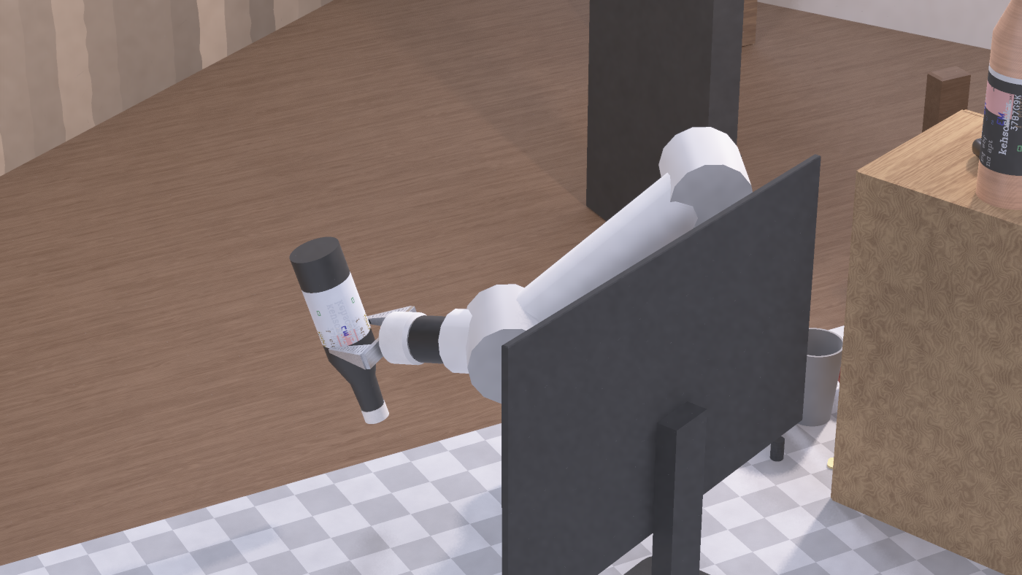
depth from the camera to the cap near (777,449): 2.8 m
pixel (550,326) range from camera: 2.1 m
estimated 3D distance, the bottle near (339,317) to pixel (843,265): 2.5 m
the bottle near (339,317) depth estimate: 2.6 m
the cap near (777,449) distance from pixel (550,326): 0.7 m
